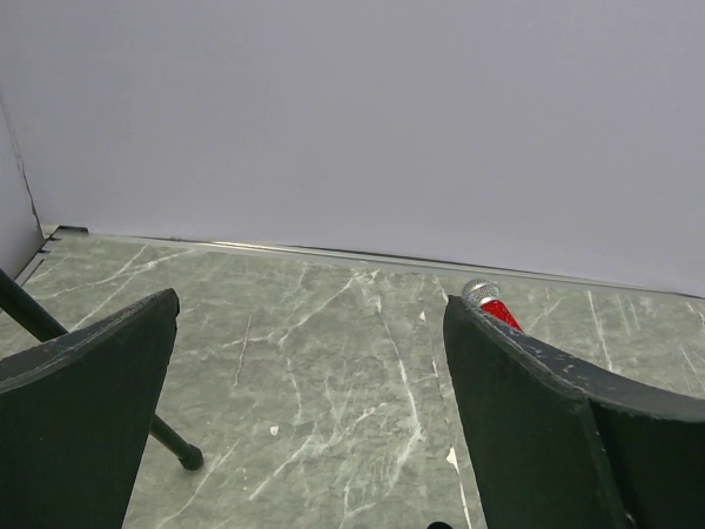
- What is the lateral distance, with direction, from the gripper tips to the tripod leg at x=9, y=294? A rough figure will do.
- 15cm to the left
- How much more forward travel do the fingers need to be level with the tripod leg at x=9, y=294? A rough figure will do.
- roughly 4cm
